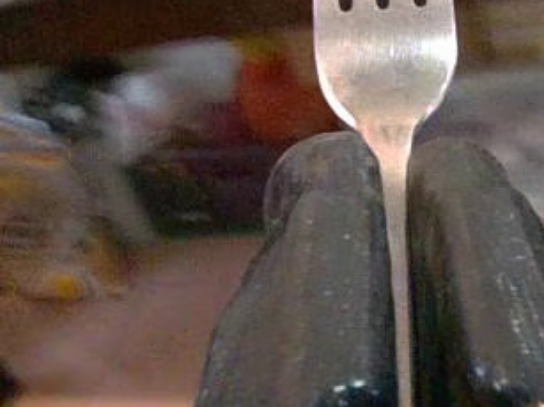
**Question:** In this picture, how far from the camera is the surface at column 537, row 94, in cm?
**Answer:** Its depth is about 96.3 centimeters.

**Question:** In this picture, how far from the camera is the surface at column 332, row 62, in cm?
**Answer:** Its depth is about 11.2 centimeters.

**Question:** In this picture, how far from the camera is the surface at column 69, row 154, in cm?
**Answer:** Its depth is about 120.3 centimeters.

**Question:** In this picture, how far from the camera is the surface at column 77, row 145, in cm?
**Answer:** Its depth is about 122.1 centimeters.

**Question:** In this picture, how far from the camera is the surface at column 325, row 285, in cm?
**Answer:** Its depth is about 6.6 centimeters.

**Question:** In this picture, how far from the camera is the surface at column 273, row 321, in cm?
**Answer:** Its depth is about 6.5 centimeters.

